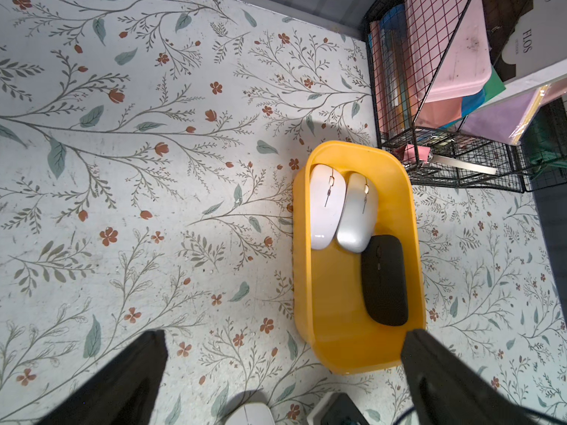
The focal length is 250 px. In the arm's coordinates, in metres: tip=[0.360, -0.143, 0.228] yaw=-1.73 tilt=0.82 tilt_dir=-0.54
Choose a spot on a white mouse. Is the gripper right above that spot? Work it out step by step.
White mouse: pixel (327, 208)
Where the gripper would land: (211, 299)
Error right in the picture ≈ 0.132 m
Error up in the picture ≈ 0.100 m
Picture right, in the arm's axes = (cos(yaw), sin(yaw)) = (cos(-1.73), sin(-1.73)) = (-0.159, -0.987)
Picture up, in the arm's axes = (-sin(yaw), cos(yaw)) = (0.987, -0.159)
Move = error right * picture right + error up * picture up = 0.132 * (-0.159, -0.987) + 0.100 * (0.987, -0.159) = (0.078, -0.146) m
Goal = tip + move = (0.360, -0.143) + (0.078, -0.146) = (0.438, -0.289) m
Distance to move = sqrt(0.078^2 + (-0.146)^2) = 0.166 m
Lined up (within 0.02 m)? 0.166 >= 0.02, so no
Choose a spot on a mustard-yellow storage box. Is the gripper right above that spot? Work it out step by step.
Mustard-yellow storage box: pixel (353, 340)
Where the gripper would land: (211, 299)
Error right in the picture ≈ 0.174 m
Error up in the picture ≈ -0.050 m
Picture right, in the arm's axes = (cos(yaw), sin(yaw)) = (cos(-1.73), sin(-1.73)) = (-0.159, -0.987)
Picture up, in the arm's axes = (-sin(yaw), cos(yaw)) = (0.987, -0.159)
Move = error right * picture right + error up * picture up = 0.174 * (-0.159, -0.987) + (-0.050) * (0.987, -0.159) = (-0.077, -0.164) m
Goal = tip + move = (0.360, -0.143) + (-0.077, -0.164) = (0.283, -0.307) m
Distance to move = sqrt((-0.077)^2 + (-0.164)^2) = 0.181 m
Lined up (within 0.02 m)? 0.181 >= 0.02, so no
